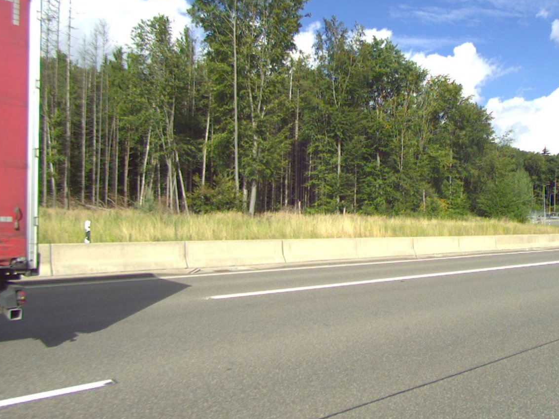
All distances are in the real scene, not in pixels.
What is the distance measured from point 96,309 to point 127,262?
555cm

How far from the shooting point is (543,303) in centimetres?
851

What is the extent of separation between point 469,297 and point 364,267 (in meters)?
6.18

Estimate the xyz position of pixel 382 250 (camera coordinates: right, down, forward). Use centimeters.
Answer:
(420, 161, 1941)

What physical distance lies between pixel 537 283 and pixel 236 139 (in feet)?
130

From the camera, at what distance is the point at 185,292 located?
10.1 m

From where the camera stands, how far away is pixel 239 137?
51.4m

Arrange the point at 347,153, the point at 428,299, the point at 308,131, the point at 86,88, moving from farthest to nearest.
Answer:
the point at 308,131
the point at 347,153
the point at 428,299
the point at 86,88

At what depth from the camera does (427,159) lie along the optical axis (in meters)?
69.4

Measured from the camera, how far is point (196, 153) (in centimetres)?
5965

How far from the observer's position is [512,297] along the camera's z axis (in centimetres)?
918

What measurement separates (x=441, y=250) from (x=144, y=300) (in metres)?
15.8

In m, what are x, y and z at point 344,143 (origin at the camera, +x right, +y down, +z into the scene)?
(8.00, -7.73, 59.46)

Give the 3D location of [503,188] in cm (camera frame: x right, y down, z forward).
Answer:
(3244, -289, 6822)

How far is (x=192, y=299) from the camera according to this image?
9.22m

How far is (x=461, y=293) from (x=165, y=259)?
830 cm

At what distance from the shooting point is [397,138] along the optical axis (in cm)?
6653

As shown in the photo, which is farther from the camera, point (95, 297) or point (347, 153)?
point (347, 153)

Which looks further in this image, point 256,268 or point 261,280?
point 256,268

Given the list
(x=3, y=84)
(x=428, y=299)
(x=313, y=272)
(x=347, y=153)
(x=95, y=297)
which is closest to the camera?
(x=3, y=84)

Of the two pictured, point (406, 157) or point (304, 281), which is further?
point (406, 157)

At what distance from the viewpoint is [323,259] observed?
17.3 m

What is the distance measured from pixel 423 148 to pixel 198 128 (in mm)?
31814
